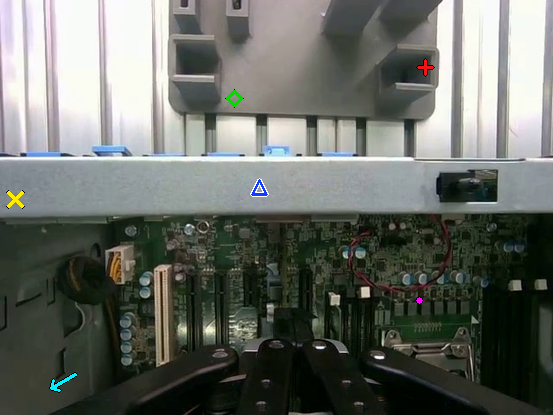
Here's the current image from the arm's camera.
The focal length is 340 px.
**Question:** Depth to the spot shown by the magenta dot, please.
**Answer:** About 25.8cm.

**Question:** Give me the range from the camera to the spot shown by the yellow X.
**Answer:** About 9.4cm.

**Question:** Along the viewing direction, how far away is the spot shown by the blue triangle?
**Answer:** About 9.8cm.

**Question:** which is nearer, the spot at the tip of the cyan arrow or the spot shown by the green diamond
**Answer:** The spot at the tip of the cyan arrow.

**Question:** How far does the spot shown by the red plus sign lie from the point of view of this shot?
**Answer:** About 23.5cm.

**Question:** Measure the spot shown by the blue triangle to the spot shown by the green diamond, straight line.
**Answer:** About 18.2cm.

